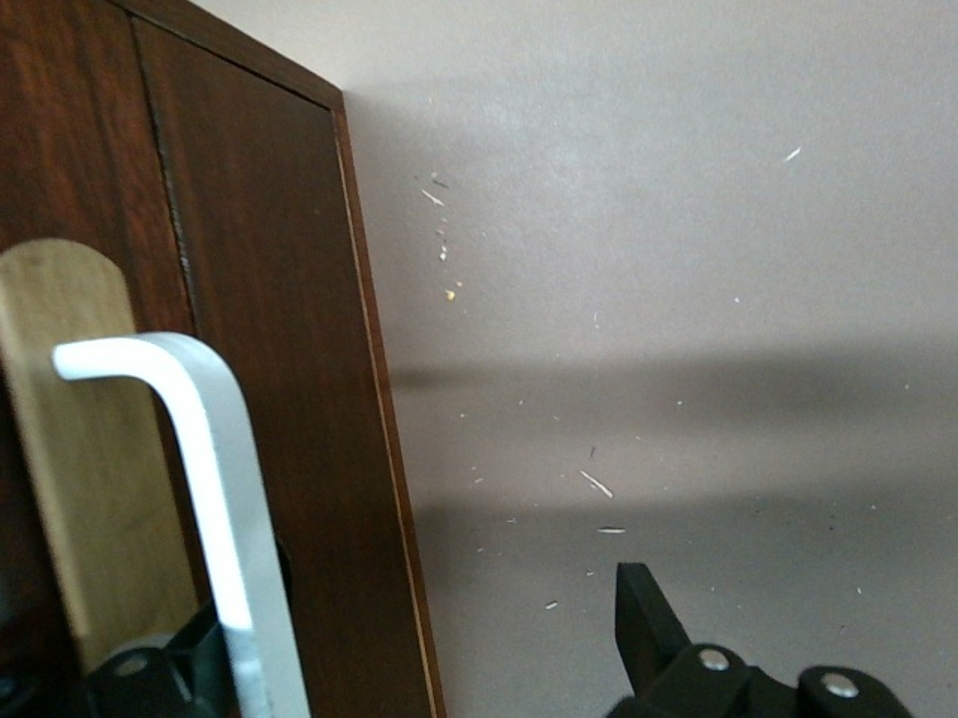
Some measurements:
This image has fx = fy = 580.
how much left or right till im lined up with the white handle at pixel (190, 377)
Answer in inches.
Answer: My estimate is 1.7 in to the left.
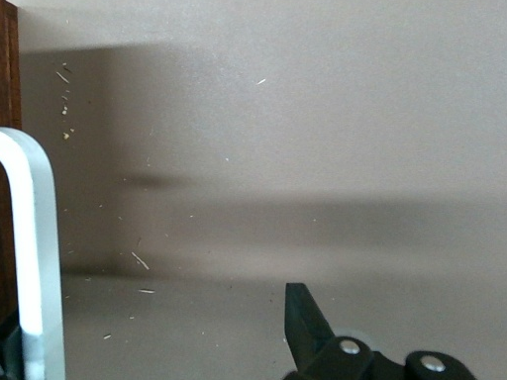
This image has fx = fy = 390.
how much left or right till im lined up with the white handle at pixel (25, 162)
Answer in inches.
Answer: My estimate is 1.6 in to the left.
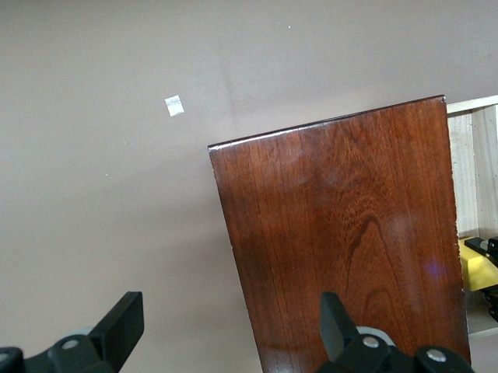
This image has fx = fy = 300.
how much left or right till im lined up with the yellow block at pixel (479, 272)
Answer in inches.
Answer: My estimate is 12.3 in to the right.
